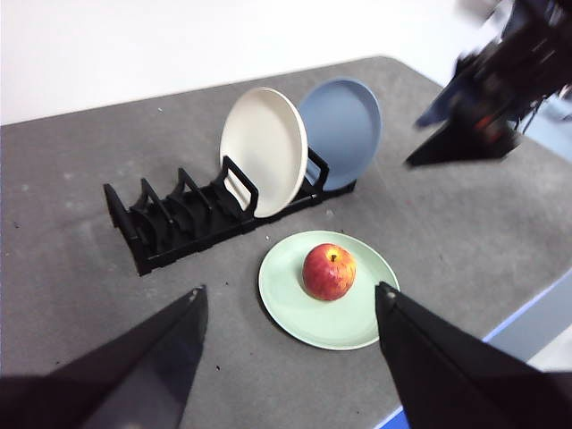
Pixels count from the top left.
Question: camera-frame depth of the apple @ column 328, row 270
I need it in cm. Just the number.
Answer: 54.0

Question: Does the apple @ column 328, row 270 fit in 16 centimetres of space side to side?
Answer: yep

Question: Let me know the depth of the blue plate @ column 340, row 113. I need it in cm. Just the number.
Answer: 71.7

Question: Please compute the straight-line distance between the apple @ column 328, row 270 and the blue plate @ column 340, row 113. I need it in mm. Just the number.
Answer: 311

